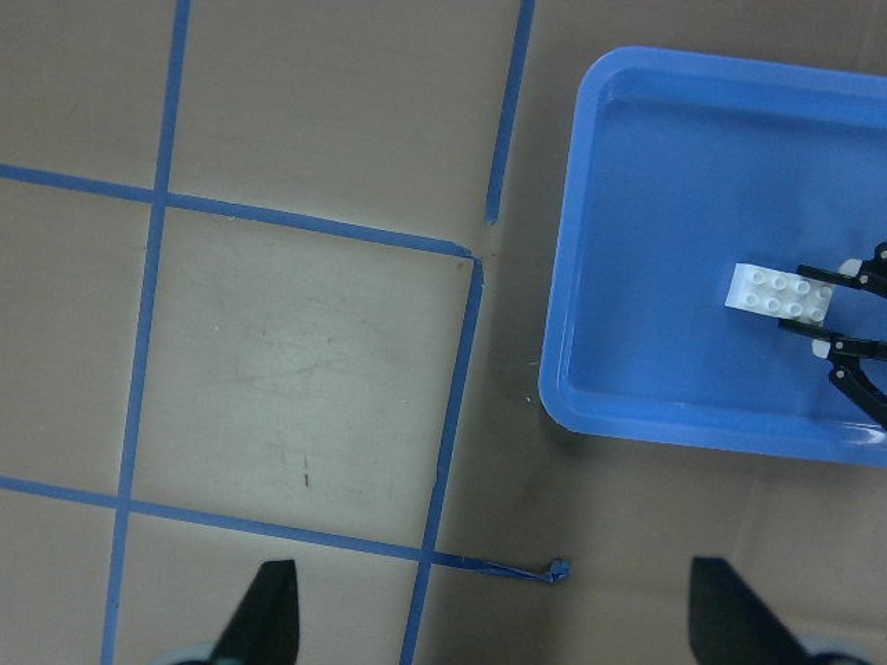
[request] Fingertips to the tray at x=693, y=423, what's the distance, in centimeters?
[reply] Around 34.8 centimeters to the tray at x=693, y=423.
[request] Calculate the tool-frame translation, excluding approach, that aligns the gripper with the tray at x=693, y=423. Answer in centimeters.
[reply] You'd move 16.7 centimeters to the right and 3.9 centimeters down.
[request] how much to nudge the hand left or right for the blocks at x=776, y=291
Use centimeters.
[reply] Just about 22.1 centimeters to the right.
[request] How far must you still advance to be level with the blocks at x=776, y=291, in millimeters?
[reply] Looks like 301 millimeters.
